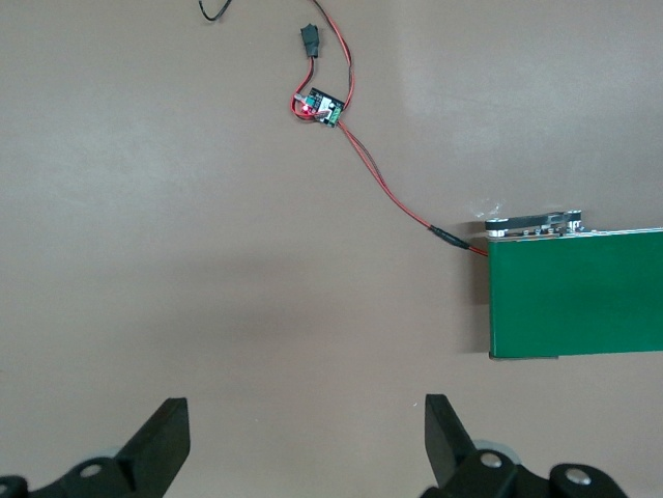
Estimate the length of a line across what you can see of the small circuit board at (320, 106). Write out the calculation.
Physical size ≈ 4.8 cm
Opposite edges: (306, 99), (339, 115)
Apparent size = √((339 - 306)² + (115 - 99)²) = 37 px
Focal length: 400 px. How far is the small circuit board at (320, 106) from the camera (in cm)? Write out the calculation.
Depth = focal length · physical size / apparent size = 400 · 4.8 / 37 = 51.9 cm
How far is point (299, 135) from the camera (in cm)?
54.8
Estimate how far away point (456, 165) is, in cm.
53.5
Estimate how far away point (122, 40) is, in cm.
54.7
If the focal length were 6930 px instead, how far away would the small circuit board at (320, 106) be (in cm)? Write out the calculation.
Depth = focal length · physical size / apparent size = 6930 · 4.8 / 37 = 899.0 cm
